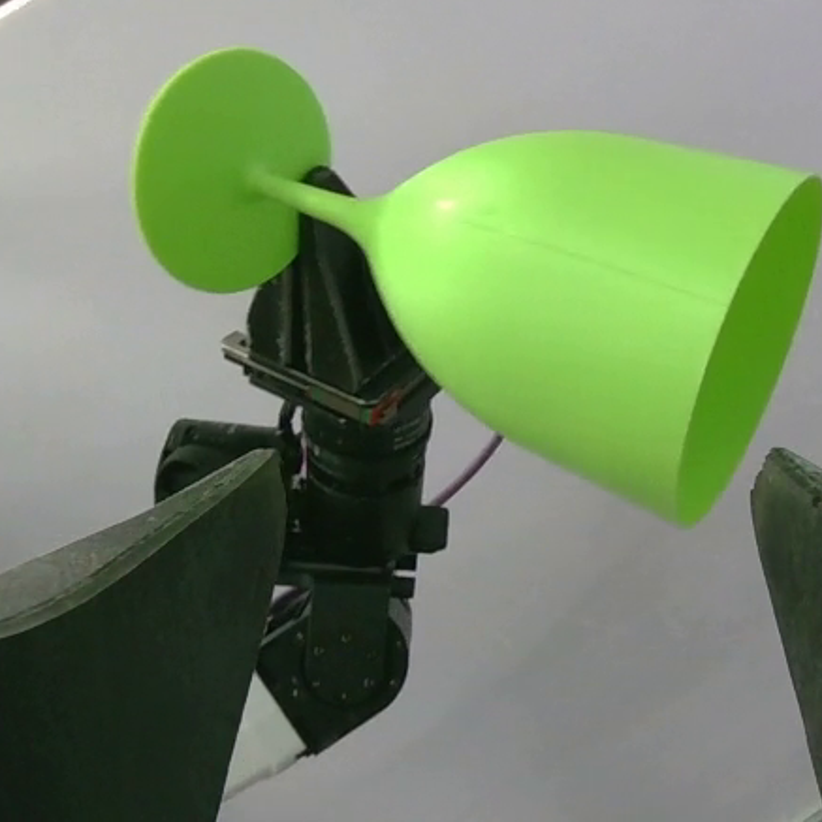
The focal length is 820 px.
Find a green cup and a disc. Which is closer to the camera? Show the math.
Green cup: at (593, 258), depth ≈ 16.7 cm
Disc: at (234, 125), depth ≈ 24.3 cm
Compare the depths: 16.7 < 24.3
Closer: green cup
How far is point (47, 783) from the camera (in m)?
0.075
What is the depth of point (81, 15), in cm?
67.3
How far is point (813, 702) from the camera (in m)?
0.118
